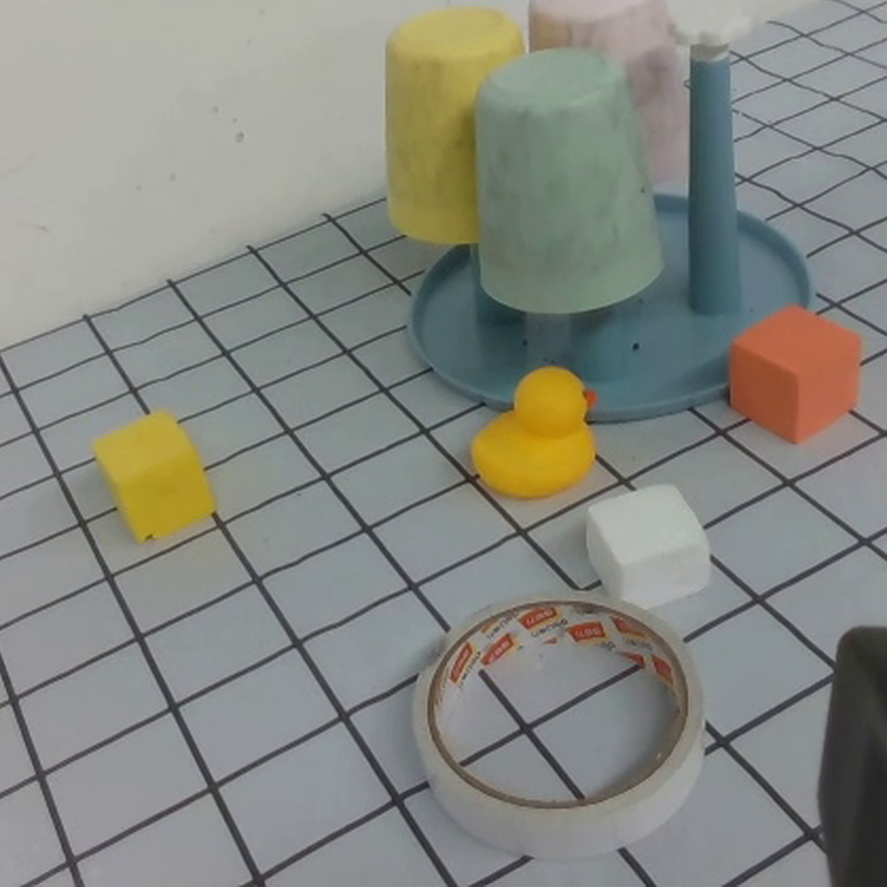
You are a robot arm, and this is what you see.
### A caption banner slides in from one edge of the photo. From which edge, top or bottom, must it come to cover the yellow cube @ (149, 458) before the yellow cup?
bottom

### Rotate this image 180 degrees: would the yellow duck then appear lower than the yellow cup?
no

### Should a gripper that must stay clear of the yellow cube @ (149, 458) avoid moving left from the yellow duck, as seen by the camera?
yes

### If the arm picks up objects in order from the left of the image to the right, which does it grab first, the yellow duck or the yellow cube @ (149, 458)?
the yellow cube

